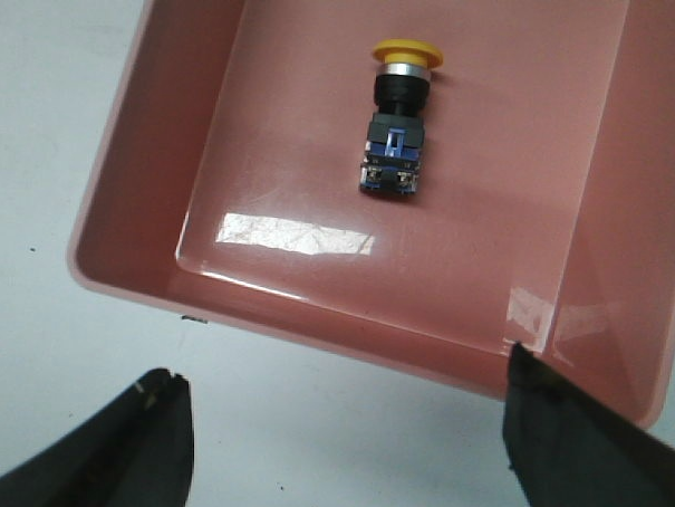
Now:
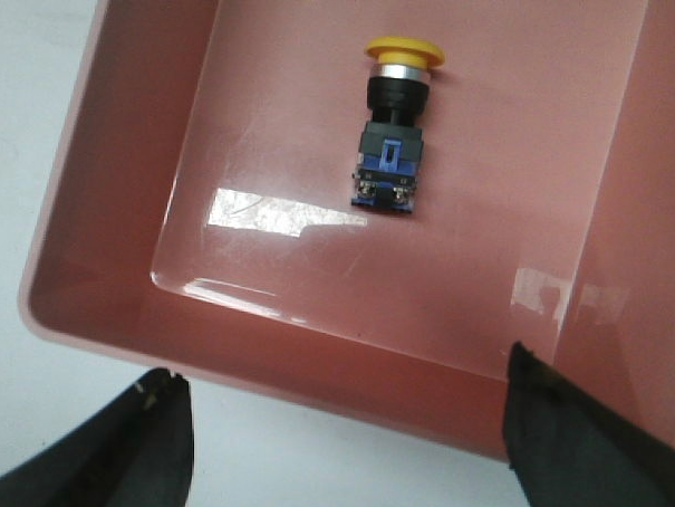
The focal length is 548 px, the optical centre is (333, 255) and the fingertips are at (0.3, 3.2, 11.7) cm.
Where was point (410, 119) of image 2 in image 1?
[413, 111]
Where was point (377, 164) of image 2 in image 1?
[383, 151]
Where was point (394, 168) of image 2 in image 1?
[398, 153]
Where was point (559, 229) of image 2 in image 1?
[550, 215]
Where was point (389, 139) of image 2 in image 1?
[394, 127]
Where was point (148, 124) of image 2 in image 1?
[179, 115]
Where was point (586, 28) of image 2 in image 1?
[571, 34]
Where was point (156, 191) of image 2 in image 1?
[183, 179]
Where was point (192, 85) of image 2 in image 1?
[216, 86]
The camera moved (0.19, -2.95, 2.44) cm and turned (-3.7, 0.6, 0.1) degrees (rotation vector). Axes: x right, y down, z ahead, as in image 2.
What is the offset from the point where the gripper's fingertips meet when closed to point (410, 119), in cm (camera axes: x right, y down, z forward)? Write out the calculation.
Same point in image 1: (413, 111)
Lens distortion: small
Corrected for the turn = (413, 111) rotated by (3.7, -0.6, -0.1) degrees = (408, 73)
Parallax in y = 73 − 119 = -46 px
Pixels from centre = 73 − 255 = -182 px
Depth = (focal length × move down − pixels from centre × move ahead) / parallax = (548 × (-2.95) − (-182) × 2.44) / (-46) = (-1616.6 − (-444.08)) / (-46) = -1172.52 / (-46) = 25.5 cm
Right of the camera = (x − centre x) × depth / focal length = (410 − 333) × 25.5 / 548 = 3.6 cm
Down from the camera = (y − centre y) × depth / focal length = (119 − 255) × 25.5 / 548 = -6.3 cm
From the fingertips = (right, down, depth) − fingertips = (3.6, -6.3, 25.5) − (0.3, 3.2, 11.7) = (3.3, -9.5, 13.8) cm
Would the fingertips close on that exact spot? no
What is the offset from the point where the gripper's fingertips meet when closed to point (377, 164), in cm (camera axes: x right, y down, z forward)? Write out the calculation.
Same point in image 1: (383, 151)
Lens distortion: small
Corrected for the turn = (383, 151) rotated by (3.7, -0.6, -0.1) degrees = (378, 114)
Parallax in y = 114 − 164 = -50 px
Pixels from centre = 114 − 255 = -141 px
Depth = (focal length × move down − pixels from centre × move ahead) / parallax = (548 × (-2.95) − (-141) × 2.44) / (-50) = (-1616.6 − (-344.04)) / (-50) = -1272.56 / (-50) = 25.5 cm
Right of the camera = (x − centre x) × depth / focal length = (377 − 333) × 25.5 / 548 = 2.0 cm
Down from the camera = (y − centre y) × depth / focal length = (164 − 255) × 25.5 / 548 = -4.2 cm
From the fingertips = (right, down, depth) − fingertips = (2.0, -4.2, 25.5) − (0.3, 3.2, 11.7) = (1.7, -7.4, 13.8) cm
Would the fingertips close on that exact spot? no
